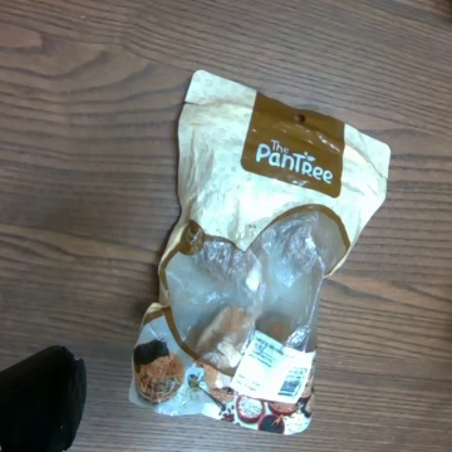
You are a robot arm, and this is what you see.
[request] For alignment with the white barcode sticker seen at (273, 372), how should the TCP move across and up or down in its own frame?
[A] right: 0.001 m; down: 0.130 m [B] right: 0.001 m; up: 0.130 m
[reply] [A] right: 0.001 m; down: 0.130 m
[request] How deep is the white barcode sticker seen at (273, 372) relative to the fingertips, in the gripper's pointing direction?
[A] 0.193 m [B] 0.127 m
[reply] [B] 0.127 m
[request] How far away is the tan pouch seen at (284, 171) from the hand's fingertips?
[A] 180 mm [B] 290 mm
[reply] [A] 180 mm
